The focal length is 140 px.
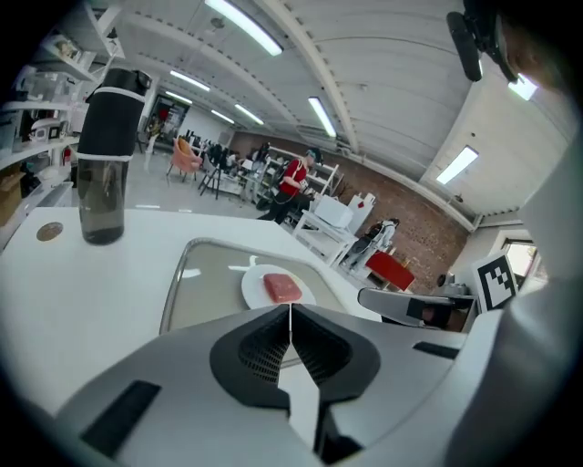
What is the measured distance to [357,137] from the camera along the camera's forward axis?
2.822 metres

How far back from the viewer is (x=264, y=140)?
469.2 cm

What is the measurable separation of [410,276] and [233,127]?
24.371ft

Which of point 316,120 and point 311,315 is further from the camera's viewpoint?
point 316,120

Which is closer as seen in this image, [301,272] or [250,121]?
[301,272]

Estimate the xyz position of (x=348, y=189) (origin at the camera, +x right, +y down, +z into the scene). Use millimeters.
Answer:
(1612, -1294, 3562)

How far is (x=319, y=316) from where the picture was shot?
8.1 cm

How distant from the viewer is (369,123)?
6.923ft

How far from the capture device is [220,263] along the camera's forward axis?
0.812ft

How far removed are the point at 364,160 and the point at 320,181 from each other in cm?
132.7

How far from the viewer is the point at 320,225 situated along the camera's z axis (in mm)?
1354

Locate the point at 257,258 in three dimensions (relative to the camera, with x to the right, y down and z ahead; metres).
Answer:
(-0.080, 0.055, 0.326)

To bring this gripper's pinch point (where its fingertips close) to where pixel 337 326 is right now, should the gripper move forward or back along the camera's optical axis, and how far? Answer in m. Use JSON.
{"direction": "back", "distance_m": 0.043}

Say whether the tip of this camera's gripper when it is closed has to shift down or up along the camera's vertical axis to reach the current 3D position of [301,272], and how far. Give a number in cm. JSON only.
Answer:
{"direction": "down", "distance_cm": 4.8}

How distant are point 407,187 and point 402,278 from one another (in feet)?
7.458

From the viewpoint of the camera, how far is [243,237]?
0.382 meters

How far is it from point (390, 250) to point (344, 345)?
12.772ft

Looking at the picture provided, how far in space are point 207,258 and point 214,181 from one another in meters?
3.307

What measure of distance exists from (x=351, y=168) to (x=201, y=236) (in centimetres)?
425.4

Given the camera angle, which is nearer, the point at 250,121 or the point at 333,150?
the point at 333,150

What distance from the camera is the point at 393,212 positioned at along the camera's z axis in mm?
3018

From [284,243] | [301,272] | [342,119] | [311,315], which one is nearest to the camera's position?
[311,315]

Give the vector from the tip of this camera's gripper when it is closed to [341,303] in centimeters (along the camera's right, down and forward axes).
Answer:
(12.4, 12.2, 21.7)

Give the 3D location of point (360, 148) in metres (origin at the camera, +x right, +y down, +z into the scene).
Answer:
(1.946, -2.443, 3.230)

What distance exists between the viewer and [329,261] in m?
1.316

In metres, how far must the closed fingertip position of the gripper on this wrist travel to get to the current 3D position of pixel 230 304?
0.134

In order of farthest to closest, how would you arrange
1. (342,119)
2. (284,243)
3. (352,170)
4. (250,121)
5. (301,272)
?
(250,121) → (352,170) → (342,119) → (284,243) → (301,272)
